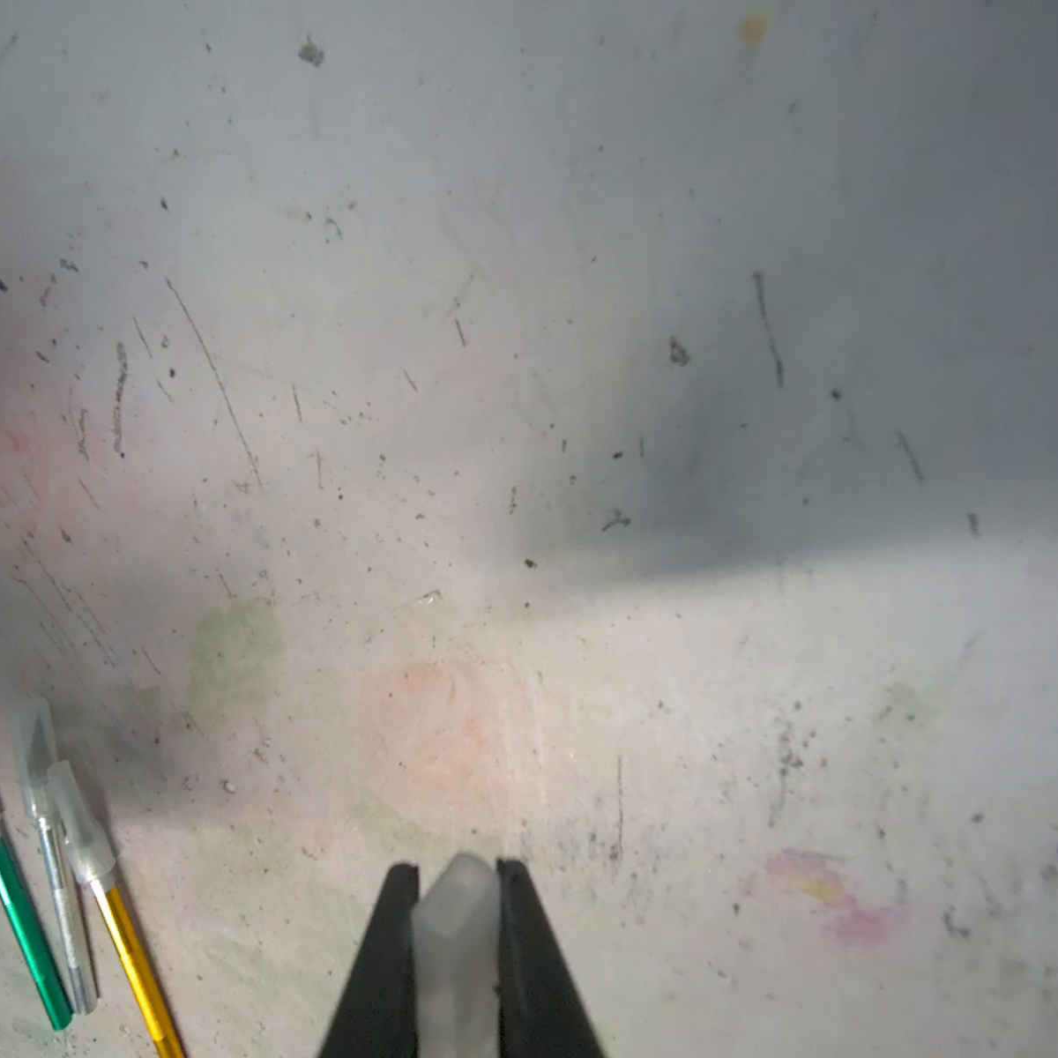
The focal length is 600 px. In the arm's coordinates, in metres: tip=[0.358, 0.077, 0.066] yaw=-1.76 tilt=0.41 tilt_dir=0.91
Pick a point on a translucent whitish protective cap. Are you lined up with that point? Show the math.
Translucent whitish protective cap: pixel (454, 935)
Where the gripper would land: (528, 708)
Offset right in the picture: about 0.008 m, after correcting for the viewing angle (in raw pixels, the point is left of the landing spot)
Offset up in the picture: about 0.009 m, after correcting for the viewing angle (in raw pixels, the point is below the landing spot)
Picture right, in the arm's axes = (cos(yaw), sin(yaw)) = (cos(-1.76), sin(-1.76)) = (-0.188, -0.982)
Picture up, in the arm's axes = (-sin(yaw), cos(yaw)) = (0.982, -0.188)
Move = offset right * picture right + offset up * picture up = 0.008 * (-0.188, -0.982) + 0.009 * (0.982, -0.188) = (0.007, -0.010) m
Target = tip + move = (0.358, 0.077) + (0.007, -0.010) = (0.365, 0.067) m
Length of the move = sqrt(0.007^2 + (-0.010)^2) = 0.012 m
Lined up (within 0.02 m)? 0.012 < 0.02, so yes
